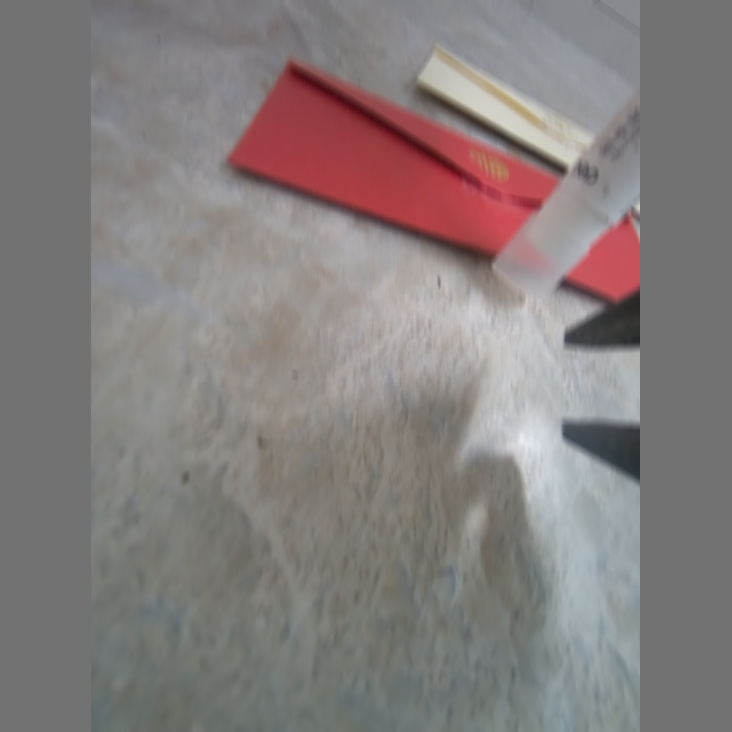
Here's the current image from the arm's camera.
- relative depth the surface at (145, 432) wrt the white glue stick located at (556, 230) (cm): -4.1
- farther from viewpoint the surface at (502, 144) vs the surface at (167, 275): surface at (502, 144)
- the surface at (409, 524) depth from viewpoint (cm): 8.1
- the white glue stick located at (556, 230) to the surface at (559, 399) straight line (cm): 6.1
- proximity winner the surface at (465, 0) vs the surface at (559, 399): surface at (559, 399)
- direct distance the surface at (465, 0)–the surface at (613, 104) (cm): 21.5
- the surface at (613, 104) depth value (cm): 42.7
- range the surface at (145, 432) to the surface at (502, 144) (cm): 26.6
